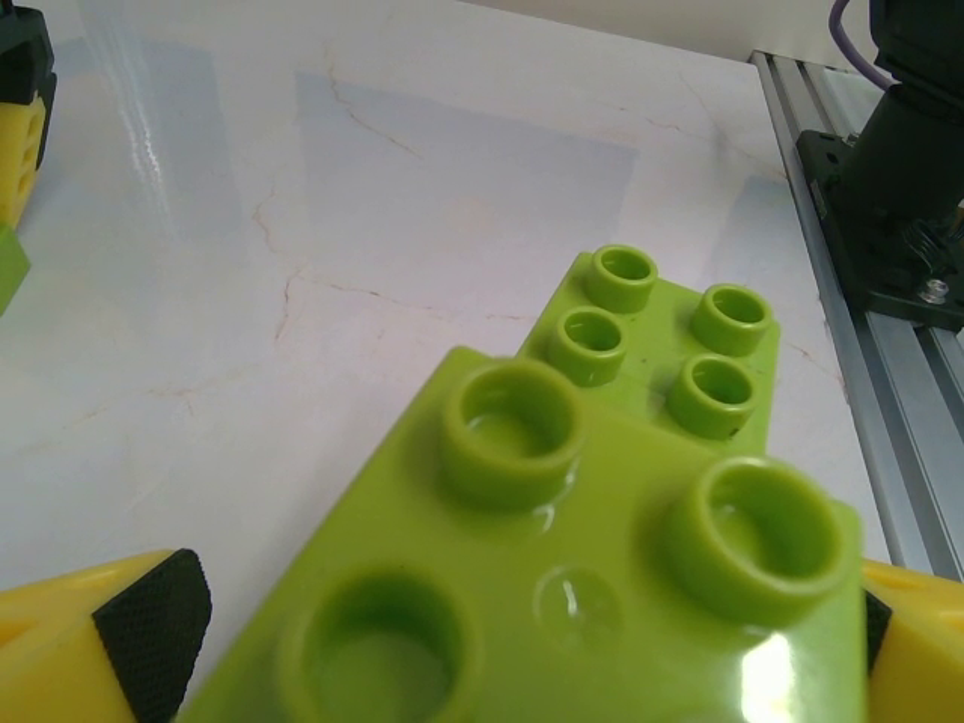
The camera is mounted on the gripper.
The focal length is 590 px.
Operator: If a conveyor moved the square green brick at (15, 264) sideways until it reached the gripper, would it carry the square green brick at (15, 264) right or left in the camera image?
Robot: right
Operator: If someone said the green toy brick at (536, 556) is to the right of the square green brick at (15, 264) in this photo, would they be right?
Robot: yes
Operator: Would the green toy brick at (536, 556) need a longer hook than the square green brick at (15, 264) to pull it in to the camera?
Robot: no
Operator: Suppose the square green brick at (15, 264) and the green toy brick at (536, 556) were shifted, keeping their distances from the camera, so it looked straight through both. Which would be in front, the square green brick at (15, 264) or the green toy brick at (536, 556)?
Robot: the green toy brick
